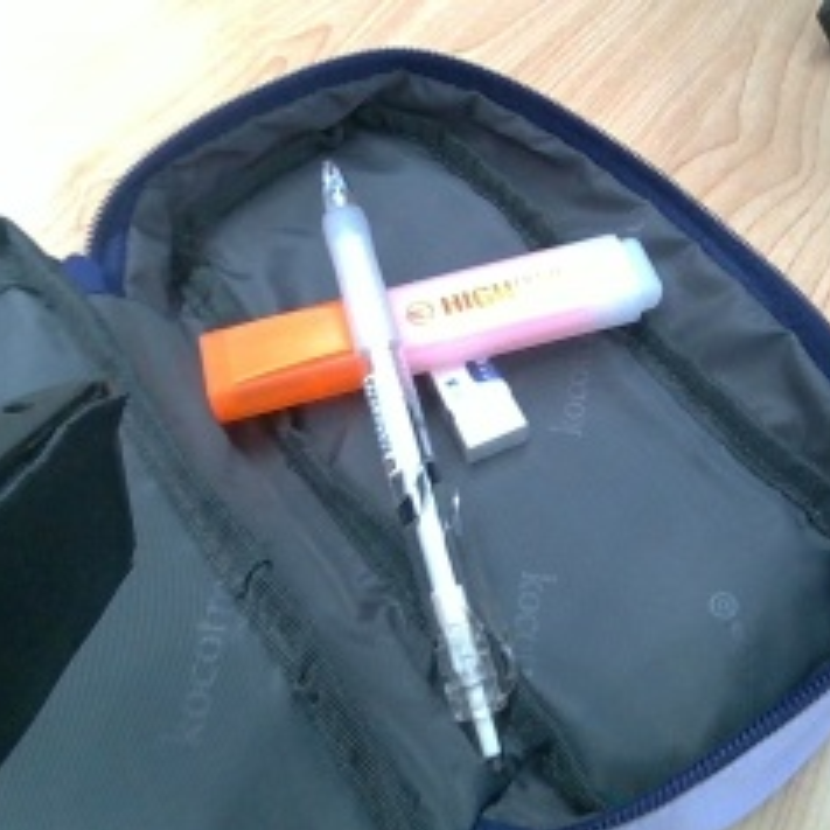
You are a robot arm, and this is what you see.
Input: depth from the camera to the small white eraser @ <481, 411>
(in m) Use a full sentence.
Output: Relative to the camera, the small white eraser @ <481, 411> sits at a depth of 0.20m.
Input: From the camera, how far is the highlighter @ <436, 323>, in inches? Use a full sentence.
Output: From the lens, the highlighter @ <436, 323> is about 8in away.
